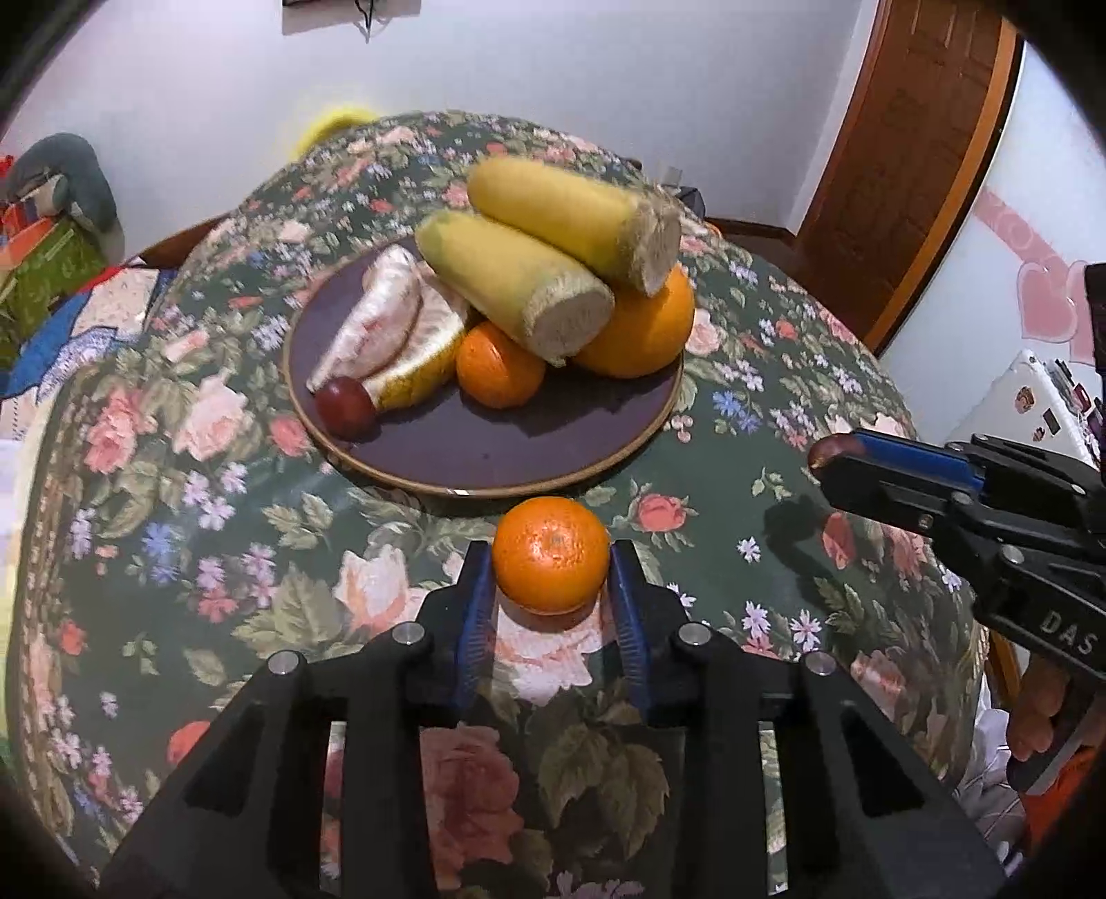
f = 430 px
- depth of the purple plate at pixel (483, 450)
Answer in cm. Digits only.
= 16.5
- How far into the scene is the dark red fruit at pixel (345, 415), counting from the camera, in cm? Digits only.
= 14.1
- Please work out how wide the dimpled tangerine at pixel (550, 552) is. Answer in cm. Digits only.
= 3.2
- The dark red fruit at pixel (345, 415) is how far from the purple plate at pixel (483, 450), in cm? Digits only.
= 5.5
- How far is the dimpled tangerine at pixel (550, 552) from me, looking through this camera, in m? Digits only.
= 0.106
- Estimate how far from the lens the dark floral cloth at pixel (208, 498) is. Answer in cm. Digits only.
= 13.1
